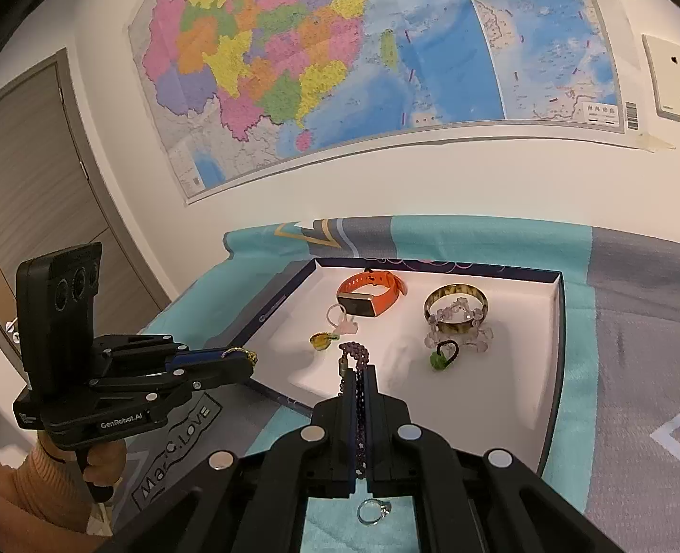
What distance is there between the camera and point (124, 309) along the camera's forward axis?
45.47 inches

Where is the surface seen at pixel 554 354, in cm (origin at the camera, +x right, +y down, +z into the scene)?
(16.4, 5.5, 17.3)

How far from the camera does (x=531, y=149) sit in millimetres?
235

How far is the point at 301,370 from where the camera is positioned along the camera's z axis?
267mm

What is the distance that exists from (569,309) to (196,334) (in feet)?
1.53

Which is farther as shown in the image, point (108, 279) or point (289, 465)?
point (108, 279)

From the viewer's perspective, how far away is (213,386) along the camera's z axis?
0.533 ft

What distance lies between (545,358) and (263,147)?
1.597ft

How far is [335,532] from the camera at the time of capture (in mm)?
133

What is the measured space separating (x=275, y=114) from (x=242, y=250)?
31.3cm

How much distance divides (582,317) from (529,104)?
0.21m

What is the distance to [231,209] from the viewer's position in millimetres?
617

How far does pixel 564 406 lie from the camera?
0.14 m

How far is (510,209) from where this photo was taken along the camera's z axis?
0.937 feet

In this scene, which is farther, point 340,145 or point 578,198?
point 340,145

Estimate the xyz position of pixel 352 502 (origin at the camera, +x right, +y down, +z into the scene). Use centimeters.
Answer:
(0.6, 14.6, 14.9)

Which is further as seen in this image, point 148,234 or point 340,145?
point 148,234

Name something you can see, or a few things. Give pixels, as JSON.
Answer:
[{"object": "metal clasp", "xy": [343, 366]}]
